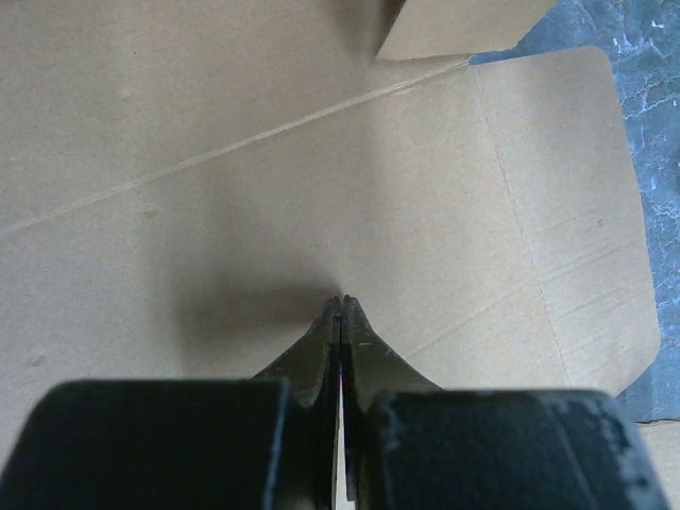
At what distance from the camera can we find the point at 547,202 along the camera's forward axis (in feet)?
0.624

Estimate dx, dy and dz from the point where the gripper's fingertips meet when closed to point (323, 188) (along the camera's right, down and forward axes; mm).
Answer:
(-6, -44, 2)

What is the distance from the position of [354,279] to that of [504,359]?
0.268 feet

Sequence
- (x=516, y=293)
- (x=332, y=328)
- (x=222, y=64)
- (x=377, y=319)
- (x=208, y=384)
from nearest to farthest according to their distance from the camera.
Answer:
(x=208, y=384)
(x=332, y=328)
(x=222, y=64)
(x=377, y=319)
(x=516, y=293)

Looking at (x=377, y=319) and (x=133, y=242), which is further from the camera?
(x=377, y=319)

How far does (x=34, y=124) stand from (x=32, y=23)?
0.028m

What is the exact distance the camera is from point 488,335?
0.181 meters

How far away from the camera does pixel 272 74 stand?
5.62 inches

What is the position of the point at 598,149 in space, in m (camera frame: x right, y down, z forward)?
(0.123, -0.052, 0.202)

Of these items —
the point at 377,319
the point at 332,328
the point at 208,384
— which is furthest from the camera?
the point at 377,319

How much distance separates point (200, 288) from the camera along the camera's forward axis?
5.38 inches

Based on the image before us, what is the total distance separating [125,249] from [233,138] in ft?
0.161

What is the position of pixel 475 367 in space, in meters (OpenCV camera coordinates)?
(0.056, 0.048, 0.179)

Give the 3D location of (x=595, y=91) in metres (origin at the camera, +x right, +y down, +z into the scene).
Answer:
(0.121, -0.080, 0.200)

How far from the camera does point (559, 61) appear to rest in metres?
0.191

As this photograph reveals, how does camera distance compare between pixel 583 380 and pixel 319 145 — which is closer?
pixel 319 145

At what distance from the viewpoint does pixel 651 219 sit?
0.219 metres

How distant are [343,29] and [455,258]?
0.323 ft

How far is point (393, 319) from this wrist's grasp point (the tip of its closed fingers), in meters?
0.026

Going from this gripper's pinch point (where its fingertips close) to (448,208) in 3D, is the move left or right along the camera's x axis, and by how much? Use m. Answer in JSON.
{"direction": "right", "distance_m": 0.044}

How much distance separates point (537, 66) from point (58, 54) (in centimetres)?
18.4

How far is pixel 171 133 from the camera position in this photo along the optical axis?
13.2 centimetres

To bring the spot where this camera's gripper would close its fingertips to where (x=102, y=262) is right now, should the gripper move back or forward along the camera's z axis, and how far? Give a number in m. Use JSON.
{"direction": "back", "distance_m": 0.023}

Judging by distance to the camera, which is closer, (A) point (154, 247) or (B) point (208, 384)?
(B) point (208, 384)

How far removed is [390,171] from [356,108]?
26 millimetres

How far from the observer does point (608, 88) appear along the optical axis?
8.01 inches

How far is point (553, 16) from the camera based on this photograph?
0.621 ft
